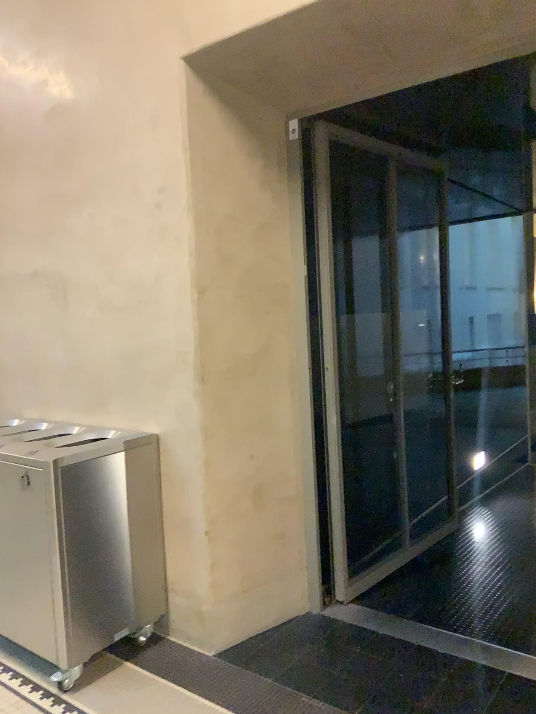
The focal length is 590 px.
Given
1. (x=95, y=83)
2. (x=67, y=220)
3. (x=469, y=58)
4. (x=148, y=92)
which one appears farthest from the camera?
(x=67, y=220)

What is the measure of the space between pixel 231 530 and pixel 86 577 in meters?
0.67

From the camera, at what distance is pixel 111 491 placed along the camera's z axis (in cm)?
264

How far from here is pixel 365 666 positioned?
2572 mm

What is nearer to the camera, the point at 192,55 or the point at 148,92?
the point at 192,55

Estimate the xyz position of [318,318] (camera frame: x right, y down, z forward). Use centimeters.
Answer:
(27, -16, 307)

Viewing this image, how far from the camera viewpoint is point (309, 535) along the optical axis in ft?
10.0

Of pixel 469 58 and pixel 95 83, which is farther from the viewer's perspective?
pixel 95 83

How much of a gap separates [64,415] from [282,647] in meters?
1.66

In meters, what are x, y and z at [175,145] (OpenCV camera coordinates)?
(-0.40, -0.90, 2.62)

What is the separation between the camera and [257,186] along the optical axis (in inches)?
113

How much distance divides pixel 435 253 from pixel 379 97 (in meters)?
1.28

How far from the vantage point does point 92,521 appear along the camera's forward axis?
255cm

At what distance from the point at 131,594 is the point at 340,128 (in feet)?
8.46

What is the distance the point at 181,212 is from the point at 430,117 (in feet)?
6.24

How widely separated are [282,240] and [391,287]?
0.84m

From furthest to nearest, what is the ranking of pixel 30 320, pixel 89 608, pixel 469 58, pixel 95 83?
pixel 30 320
pixel 95 83
pixel 89 608
pixel 469 58

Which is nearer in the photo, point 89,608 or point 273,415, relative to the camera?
point 89,608

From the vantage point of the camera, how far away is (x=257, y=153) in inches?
113

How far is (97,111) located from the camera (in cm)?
294

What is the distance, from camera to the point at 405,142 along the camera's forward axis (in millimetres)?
3596

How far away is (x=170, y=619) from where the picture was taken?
113 inches

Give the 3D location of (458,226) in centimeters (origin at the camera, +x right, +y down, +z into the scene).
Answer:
(129, -83, 400)
